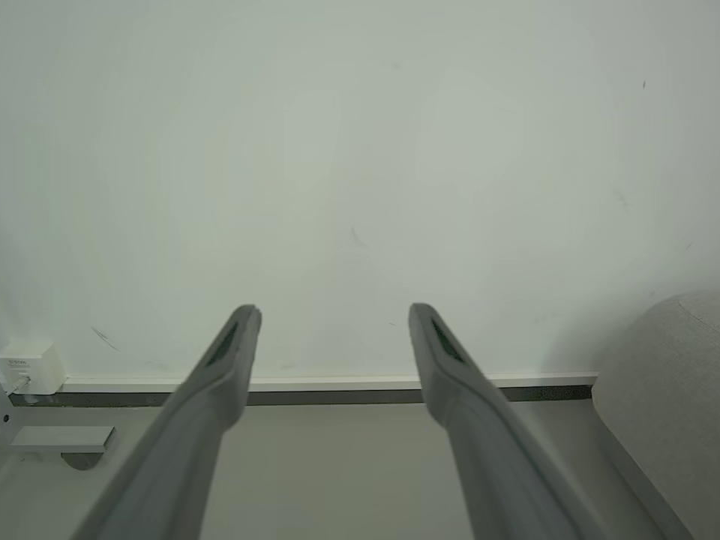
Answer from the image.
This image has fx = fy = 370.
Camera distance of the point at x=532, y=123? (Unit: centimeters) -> 56.1 centimeters.
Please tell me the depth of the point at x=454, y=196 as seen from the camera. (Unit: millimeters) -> 597 millimeters.
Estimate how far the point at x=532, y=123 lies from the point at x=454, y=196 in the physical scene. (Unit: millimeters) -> 146 millimeters.
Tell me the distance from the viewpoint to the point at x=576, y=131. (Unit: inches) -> 22.6 inches.
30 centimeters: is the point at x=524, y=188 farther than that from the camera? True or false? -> True.
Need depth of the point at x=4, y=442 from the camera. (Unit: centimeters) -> 52.1 centimeters.
